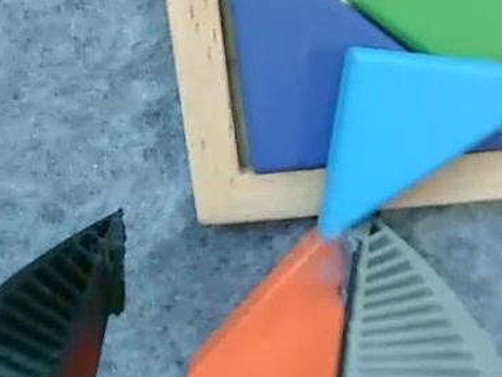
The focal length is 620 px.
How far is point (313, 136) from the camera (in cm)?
11.7
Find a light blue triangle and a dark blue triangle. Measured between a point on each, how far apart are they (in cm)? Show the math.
Light blue triangle: pixel (418, 122), depth ≈ 10.6 cm
Dark blue triangle: pixel (280, 74), depth ≈ 11.5 cm
Offset in the image plane ≈ 2.3 cm
Depth offset = 11.5 - 10.6 = 0.9 cm
Total distance = sqrt(offset in the image plane^2 + depth offset^2) = sqrt(2.3^2 + 0.9^2) = 2.5 cm
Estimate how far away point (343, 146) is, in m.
0.110
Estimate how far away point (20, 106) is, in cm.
13.3
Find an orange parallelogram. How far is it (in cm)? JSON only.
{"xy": [268, 358], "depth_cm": 12.9}
